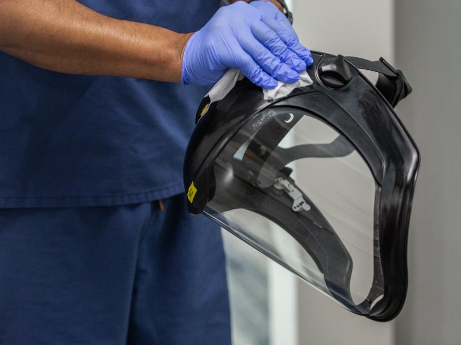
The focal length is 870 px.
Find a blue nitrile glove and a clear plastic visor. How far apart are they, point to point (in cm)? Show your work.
Blue nitrile glove: at (244, 48), depth ≈ 113.7 cm
Clear plastic visor: at (302, 203), depth ≈ 117.0 cm
Gap across the image ≈ 21.9 cm
Depth gap = 117.0 - 113.7 = 3.3 cm
Total distance = √(gap across the image² + depth gap²) = √(21.9² + 3.3²) = 22.1 cm
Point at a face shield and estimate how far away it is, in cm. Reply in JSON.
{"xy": [314, 178], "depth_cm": 116.9}
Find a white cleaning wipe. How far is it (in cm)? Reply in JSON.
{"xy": [287, 87], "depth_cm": 111.2}
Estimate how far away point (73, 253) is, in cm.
133.4
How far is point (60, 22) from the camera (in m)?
1.140
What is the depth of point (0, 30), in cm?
114.1
